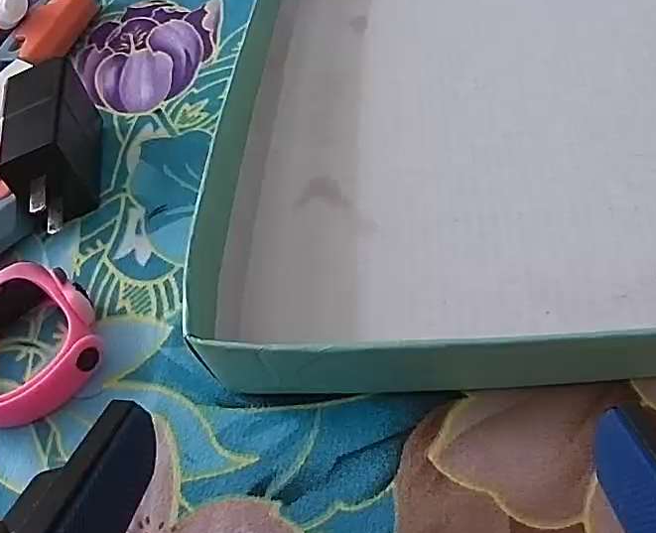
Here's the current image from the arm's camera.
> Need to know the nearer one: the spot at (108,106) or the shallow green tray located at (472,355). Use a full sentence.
Between the spot at (108,106) and the shallow green tray located at (472,355), the one that comes first in depth is the shallow green tray located at (472,355).
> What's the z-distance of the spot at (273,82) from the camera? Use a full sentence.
Along the camera's viewing axis, the spot at (273,82) is 22.3 cm out.
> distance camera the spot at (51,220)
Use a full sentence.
The spot at (51,220) lies at roughly 19.8 cm from the camera.
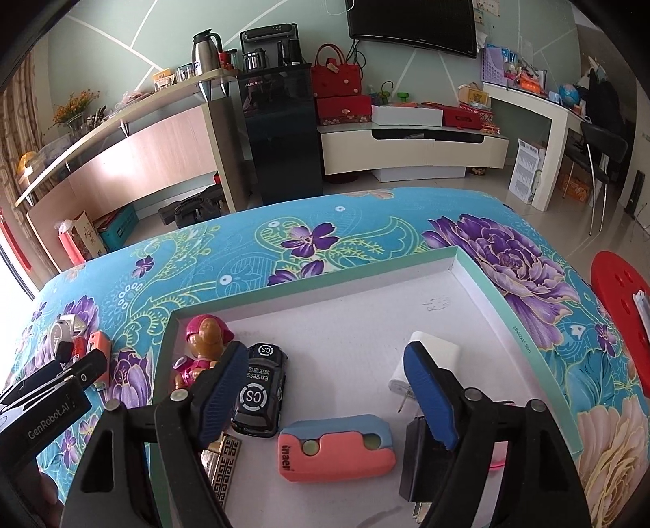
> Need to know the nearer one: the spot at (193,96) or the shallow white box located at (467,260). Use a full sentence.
Between the spot at (193,96) and the shallow white box located at (467,260), the one that comes first in depth is the shallow white box located at (467,260).
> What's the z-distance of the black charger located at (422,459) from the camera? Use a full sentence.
Along the camera's viewing axis, the black charger located at (422,459) is 9.6 cm out.
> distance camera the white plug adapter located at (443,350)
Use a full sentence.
The white plug adapter located at (443,350) lies at roughly 15.2 cm from the camera.
